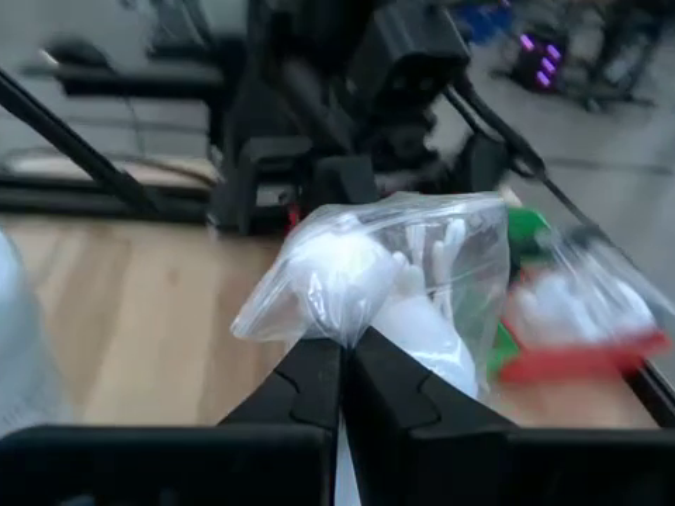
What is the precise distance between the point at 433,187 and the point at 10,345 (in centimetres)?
22.5

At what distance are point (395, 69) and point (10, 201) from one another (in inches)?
19.99

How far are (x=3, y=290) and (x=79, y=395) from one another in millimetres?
240

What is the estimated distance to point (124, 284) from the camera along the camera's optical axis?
0.457 meters

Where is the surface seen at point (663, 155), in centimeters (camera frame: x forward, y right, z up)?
(379.3, 253.2, 76.4)

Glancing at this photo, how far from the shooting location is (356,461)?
0.087 meters

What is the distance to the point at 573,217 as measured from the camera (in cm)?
274.0

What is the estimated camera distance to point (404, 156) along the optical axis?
26.7 centimetres

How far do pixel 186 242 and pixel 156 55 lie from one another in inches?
21.44

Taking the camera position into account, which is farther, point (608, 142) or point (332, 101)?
point (608, 142)

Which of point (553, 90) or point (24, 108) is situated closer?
point (24, 108)

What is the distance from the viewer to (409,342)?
121 millimetres

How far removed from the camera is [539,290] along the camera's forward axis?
1.444 ft

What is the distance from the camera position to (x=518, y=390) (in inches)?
17.09

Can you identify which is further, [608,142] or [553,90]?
[553,90]

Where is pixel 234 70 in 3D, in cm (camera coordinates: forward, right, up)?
(87.9, -20.4, 35.7)

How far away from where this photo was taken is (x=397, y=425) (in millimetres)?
62
